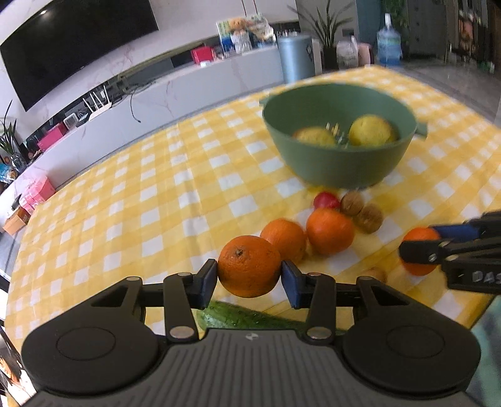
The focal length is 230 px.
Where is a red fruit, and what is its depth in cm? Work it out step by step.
Pixel: (326, 199)
Edges: (313, 200), (339, 200)
Size in the image = 339 − 313 = 26 px
True size ≈ 2.8 cm
Depth = focal length × true size ÷ size in the image = 230 × 2.8 ÷ 26 = 24.8 cm
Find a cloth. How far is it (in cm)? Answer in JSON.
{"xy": [157, 209], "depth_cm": 31.0}
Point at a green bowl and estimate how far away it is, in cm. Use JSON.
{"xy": [350, 167], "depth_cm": 20.9}
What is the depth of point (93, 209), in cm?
35.1
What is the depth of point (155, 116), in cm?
145.3
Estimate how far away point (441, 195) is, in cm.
22.5
